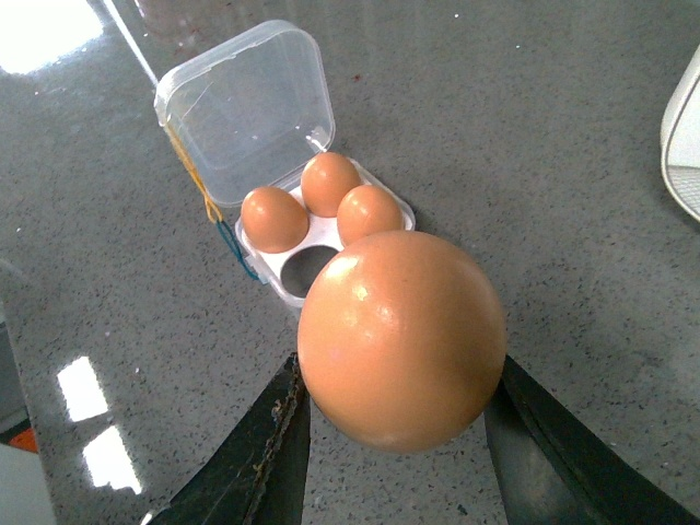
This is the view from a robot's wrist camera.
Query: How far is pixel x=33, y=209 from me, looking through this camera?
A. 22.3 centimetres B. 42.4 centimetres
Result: B
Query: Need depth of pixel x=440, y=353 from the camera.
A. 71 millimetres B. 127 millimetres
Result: A
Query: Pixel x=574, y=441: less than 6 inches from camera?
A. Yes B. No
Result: A
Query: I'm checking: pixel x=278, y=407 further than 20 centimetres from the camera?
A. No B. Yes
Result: A
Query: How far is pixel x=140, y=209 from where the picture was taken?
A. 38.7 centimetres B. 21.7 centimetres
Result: A
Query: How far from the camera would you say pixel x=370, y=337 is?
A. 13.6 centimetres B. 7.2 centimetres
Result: B
